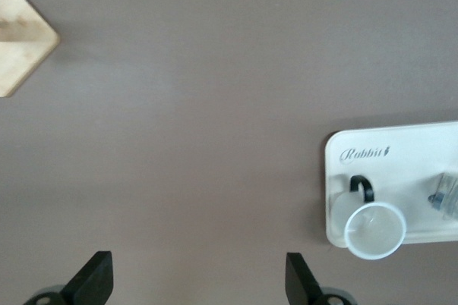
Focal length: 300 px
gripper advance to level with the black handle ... 13.4 inches
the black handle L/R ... right
